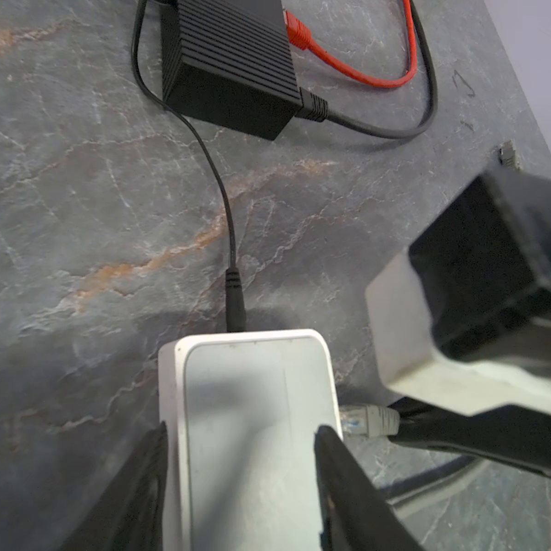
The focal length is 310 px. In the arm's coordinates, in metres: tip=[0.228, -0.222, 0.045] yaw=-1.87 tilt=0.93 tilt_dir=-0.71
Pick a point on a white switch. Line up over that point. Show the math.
White switch: at (255, 381)
Going straight down, the gripper lands at: (218, 446)
Offset right in the image ≈ 0.015 m
Offset up in the image ≈ 0.019 m
Image right, in the arm's axes = (cos(yaw), sin(yaw)) = (cos(-1.87), sin(-1.87)) = (-0.295, -0.956)
Image up, in the arm's axes = (-sin(yaw), cos(yaw)) = (0.956, -0.295)
Move = offset right · image right + offset up · image up = 0.015 · (-0.295, -0.956) + 0.019 · (0.956, -0.295) = (0.014, -0.020) m
New position = tip + move = (0.228, -0.222) + (0.014, -0.020) = (0.242, -0.242) m
Distance to move = √(0.014² + (-0.020)²) = 0.024 m
Lined up before moving (within 0.02 m)? 0.024 ≥ 0.02, so no
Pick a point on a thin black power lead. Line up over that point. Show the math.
Thin black power lead: at (234, 306)
Going straight down, the gripper lands at: (218, 446)
Offset right in the image ≈ 0.014 m
Offset up in the image ≈ 0.049 m
Image right, in the arm's axes = (cos(yaw), sin(yaw)) = (cos(-1.87), sin(-1.87)) = (-0.295, -0.956)
Image up, in the arm's axes = (-sin(yaw), cos(yaw)) = (0.956, -0.295)
Move = offset right · image right + offset up · image up = 0.014 · (-0.295, -0.956) + 0.049 · (0.956, -0.295) = (0.043, -0.028) m
New position = tip + move = (0.228, -0.222) + (0.043, -0.028) = (0.271, -0.250) m
Distance to move = √(0.043² + (-0.028)²) = 0.051 m
Lined up before moving (within 0.02 m)? 0.051 ≥ 0.02, so no
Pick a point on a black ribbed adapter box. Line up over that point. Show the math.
Black ribbed adapter box: at (227, 62)
Going straight down, the gripper lands at: (218, 446)
Offset right in the image ≈ -0.002 m
Offset up in the image ≈ 0.150 m
Image right, in the arm's axes = (cos(yaw), sin(yaw)) = (cos(-1.87), sin(-1.87)) = (-0.295, -0.956)
Image up, in the arm's axes = (-sin(yaw), cos(yaw)) = (0.956, -0.295)
Move = offset right · image right + offset up · image up = -0.002 · (-0.295, -0.956) + 0.150 · (0.956, -0.295) = (0.144, -0.042) m
New position = tip + move = (0.228, -0.222) + (0.144, -0.042) = (0.372, -0.264) m
Distance to move = √(0.144² + (-0.042)²) = 0.150 m
Lined up before moving (within 0.02 m)? 0.150 ≥ 0.02, so no
